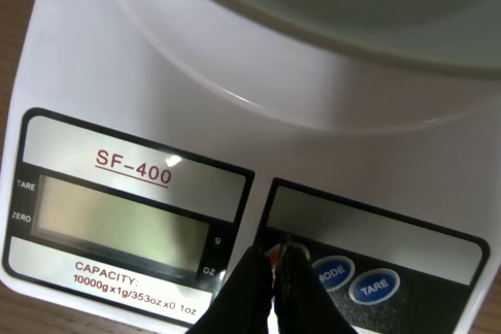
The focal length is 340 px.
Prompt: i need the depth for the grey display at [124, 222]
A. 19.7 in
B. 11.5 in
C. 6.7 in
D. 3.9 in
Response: D.

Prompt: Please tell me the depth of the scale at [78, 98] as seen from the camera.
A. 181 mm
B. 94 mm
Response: B.

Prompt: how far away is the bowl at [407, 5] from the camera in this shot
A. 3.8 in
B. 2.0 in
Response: A.

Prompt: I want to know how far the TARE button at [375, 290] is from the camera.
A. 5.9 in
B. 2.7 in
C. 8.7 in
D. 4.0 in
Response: D.

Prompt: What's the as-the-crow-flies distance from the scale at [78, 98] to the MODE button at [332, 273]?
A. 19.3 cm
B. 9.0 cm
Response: B.

